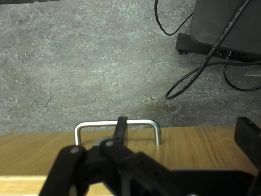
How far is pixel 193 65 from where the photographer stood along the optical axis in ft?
3.069

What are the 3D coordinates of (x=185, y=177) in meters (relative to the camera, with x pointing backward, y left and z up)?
(-0.086, -0.024, -0.035)

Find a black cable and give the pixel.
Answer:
(213, 50)

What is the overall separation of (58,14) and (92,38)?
0.699 feet

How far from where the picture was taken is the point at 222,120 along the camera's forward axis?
3.092 feet

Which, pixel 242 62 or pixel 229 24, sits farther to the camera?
pixel 242 62

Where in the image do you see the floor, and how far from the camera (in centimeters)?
[75, 67], 105.0 centimeters

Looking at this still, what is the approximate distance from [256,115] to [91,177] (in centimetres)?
100.3

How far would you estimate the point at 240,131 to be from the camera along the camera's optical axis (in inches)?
5.74

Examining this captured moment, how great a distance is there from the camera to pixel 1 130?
1.187m

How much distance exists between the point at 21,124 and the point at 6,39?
46.8 centimetres

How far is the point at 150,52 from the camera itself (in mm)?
966

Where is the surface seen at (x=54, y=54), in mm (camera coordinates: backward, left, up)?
(-1061, 393, 226)

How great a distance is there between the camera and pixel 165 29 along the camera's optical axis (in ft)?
3.073

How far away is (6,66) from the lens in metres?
1.128

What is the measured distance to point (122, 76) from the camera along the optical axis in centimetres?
100.9

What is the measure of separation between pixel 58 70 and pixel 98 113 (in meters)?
0.304

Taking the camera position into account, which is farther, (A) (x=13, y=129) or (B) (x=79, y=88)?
(A) (x=13, y=129)

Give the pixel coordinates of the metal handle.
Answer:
(141,122)

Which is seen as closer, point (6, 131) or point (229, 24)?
point (229, 24)
